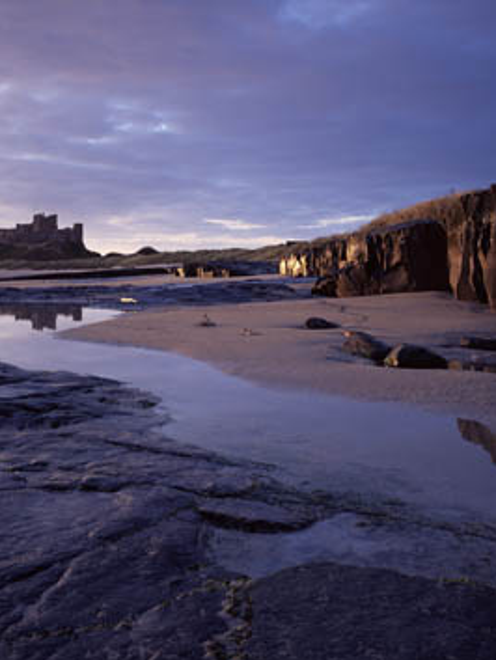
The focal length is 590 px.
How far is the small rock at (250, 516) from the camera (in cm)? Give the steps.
Opposite edges: (197, 508), (313, 525)
Actual span ≈ 37.6 cm
Apparent span = √((313 − 197)² + (525 − 508)²) = 117 px
Depth = focal length × actual span / apparent span = 590 × 37.6 / 117 = 189.6 cm
